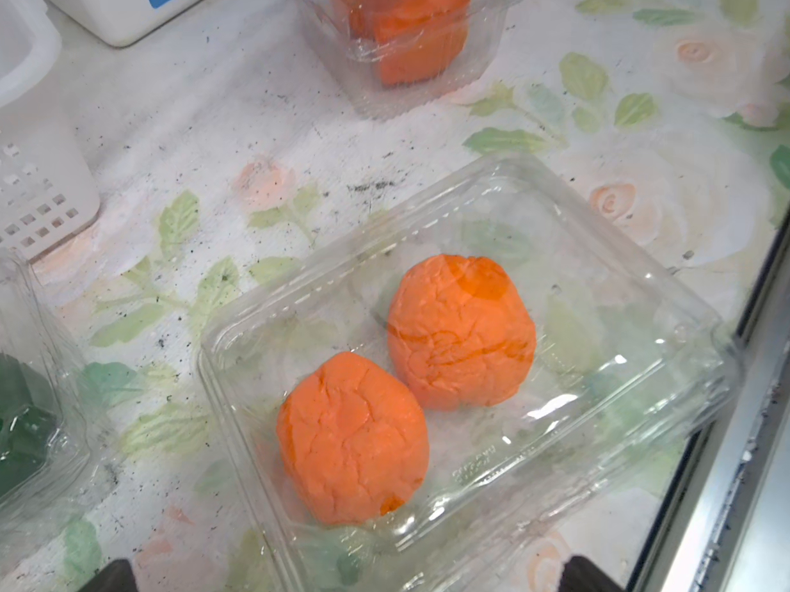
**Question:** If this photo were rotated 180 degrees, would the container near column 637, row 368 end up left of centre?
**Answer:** yes

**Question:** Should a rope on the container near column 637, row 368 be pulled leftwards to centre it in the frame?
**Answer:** yes

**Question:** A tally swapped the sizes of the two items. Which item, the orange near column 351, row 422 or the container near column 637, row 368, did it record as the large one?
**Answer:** the orange

